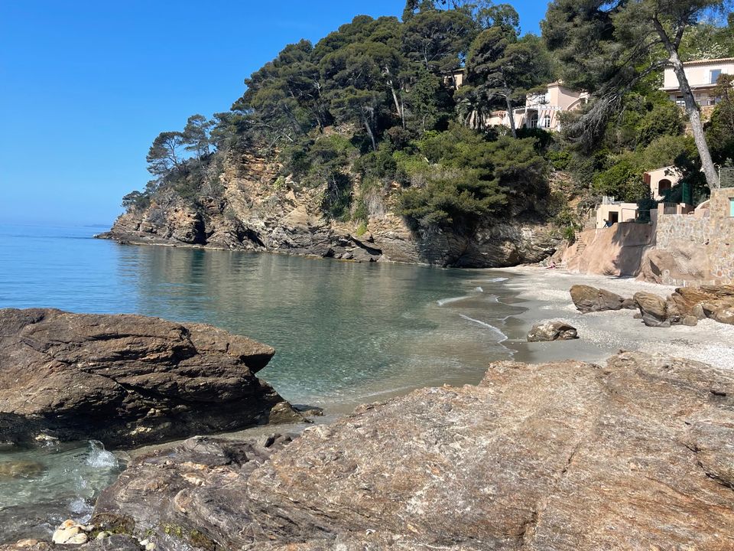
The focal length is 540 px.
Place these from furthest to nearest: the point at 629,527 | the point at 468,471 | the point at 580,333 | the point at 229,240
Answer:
the point at 229,240
the point at 580,333
the point at 468,471
the point at 629,527

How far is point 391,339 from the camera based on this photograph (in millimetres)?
17094

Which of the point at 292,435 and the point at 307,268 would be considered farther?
the point at 307,268

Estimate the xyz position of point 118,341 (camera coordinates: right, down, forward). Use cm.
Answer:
(-391, 104, 848)

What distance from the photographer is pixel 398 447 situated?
170 inches

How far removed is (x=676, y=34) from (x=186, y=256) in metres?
50.0

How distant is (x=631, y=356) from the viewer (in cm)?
541

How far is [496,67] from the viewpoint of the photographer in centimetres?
5062

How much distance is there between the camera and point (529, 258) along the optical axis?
49.8m

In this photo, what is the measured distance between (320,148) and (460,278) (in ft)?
97.9

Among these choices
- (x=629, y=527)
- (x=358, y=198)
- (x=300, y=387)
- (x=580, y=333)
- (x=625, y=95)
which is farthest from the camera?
(x=358, y=198)

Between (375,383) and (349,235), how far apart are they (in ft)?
165

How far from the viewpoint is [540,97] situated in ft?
184

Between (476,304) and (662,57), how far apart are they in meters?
40.0

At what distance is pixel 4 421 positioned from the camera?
25.1ft

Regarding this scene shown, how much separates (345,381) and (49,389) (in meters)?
6.24

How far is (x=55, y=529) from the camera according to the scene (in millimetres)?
5512

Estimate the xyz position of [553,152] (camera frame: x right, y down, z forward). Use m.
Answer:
(17.19, -11.33, 49.84)

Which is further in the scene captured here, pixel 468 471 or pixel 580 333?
pixel 580 333

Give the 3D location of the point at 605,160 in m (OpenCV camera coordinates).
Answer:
(17.29, -8.35, 39.19)

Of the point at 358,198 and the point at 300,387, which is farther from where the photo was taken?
the point at 358,198

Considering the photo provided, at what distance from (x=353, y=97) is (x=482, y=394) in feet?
186

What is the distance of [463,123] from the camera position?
5716cm
